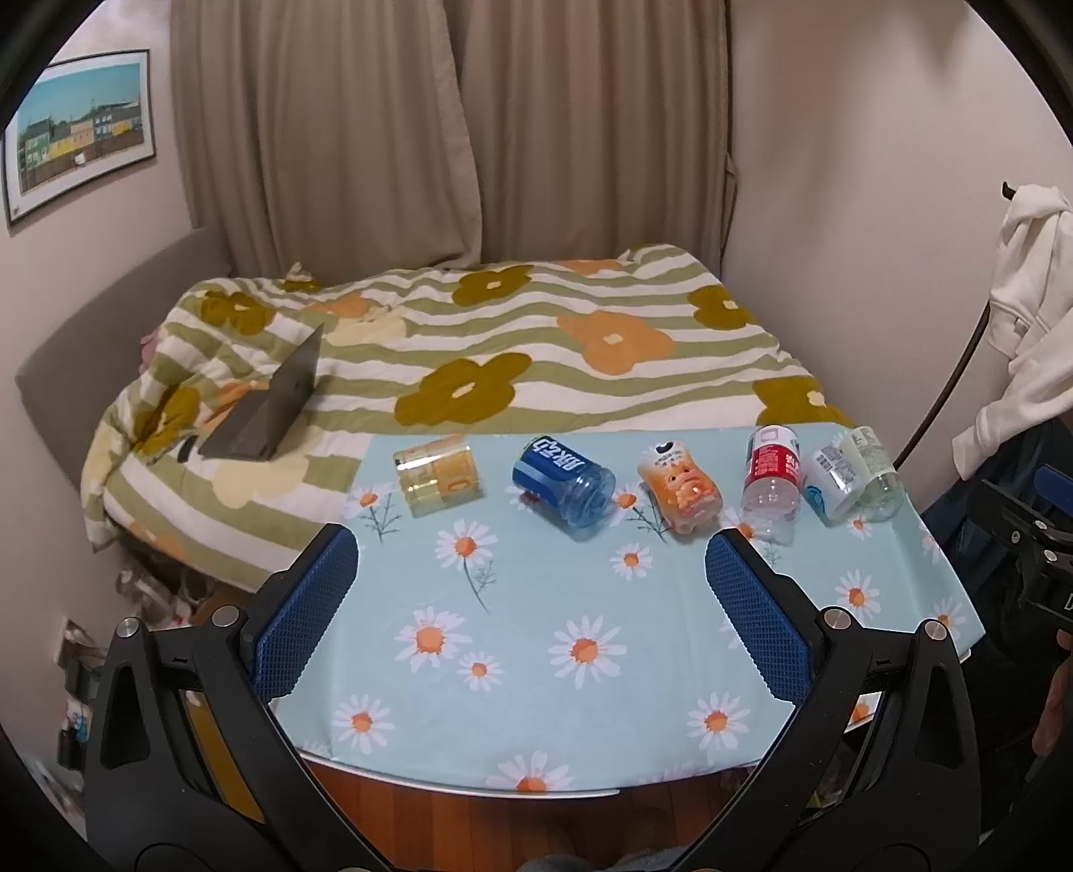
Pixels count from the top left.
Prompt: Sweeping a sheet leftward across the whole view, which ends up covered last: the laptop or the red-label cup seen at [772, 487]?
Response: The laptop.

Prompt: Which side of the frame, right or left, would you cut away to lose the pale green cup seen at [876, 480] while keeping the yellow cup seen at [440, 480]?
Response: Right.

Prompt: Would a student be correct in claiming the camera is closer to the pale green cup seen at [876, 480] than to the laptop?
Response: Yes.

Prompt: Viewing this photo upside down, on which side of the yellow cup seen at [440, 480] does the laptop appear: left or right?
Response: Right.

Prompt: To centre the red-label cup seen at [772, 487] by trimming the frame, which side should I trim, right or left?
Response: Left.

